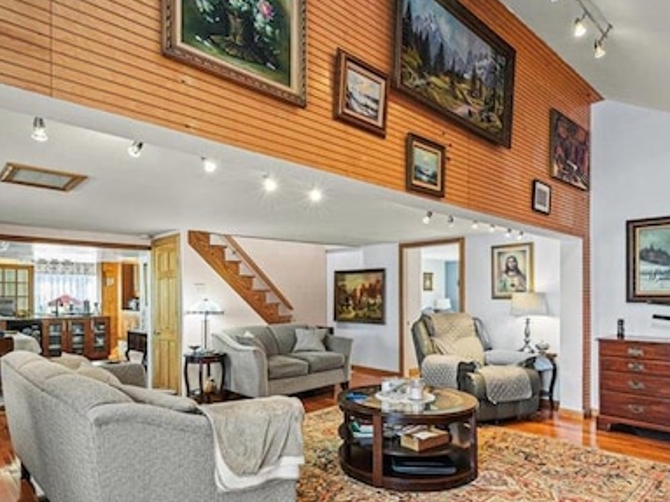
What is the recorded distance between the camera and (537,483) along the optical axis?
3154mm

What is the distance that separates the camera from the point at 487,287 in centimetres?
654

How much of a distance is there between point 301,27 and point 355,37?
1.44 feet

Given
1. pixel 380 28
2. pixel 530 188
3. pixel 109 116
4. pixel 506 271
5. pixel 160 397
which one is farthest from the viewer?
pixel 506 271

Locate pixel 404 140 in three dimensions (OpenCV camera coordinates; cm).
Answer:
(43, -67, 299)

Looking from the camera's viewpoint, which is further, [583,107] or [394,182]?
[583,107]

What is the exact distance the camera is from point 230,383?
19.4 feet

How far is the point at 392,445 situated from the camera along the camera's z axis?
10.8 feet

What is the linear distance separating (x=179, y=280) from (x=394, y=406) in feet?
13.1

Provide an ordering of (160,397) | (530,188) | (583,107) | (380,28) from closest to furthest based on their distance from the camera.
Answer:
(160,397) → (380,28) → (530,188) → (583,107)

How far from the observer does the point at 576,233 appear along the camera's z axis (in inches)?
199

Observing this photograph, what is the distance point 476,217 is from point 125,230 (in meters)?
4.77

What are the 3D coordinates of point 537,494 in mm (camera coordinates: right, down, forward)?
(1332, 1603, 2983)

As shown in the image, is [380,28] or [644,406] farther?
[644,406]

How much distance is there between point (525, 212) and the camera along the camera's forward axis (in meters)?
4.19

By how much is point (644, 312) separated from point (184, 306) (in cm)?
538

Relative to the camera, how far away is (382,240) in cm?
759

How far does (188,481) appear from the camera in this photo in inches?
75.2

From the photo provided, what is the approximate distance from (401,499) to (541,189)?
3.01 meters

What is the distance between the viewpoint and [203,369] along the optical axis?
6.26 m

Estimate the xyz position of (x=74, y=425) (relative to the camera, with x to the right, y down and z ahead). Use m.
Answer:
(-1.06, 0.71, 1.82)

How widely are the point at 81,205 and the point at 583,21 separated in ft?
14.9
